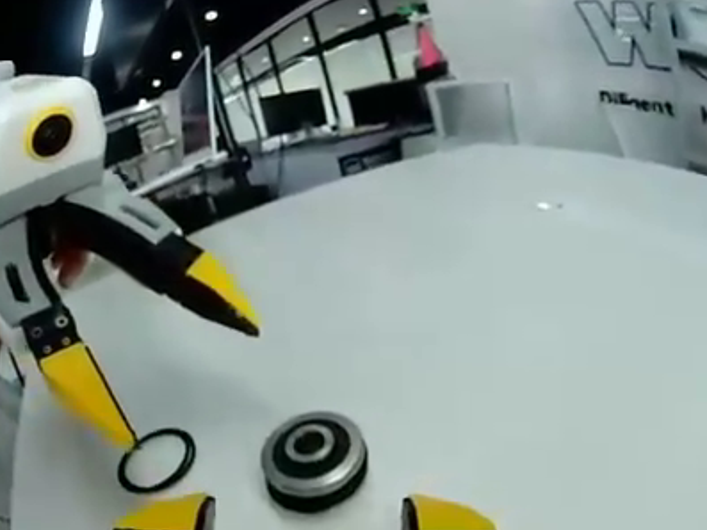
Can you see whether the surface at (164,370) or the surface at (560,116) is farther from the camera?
the surface at (560,116)

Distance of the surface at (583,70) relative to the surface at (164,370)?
2.508 m

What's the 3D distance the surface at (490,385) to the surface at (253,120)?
4.709 m

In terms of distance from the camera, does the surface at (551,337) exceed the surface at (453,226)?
no

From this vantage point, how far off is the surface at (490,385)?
0.177 m

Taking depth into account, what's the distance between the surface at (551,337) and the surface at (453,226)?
0.223 m

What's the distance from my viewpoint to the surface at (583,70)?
1.742 m

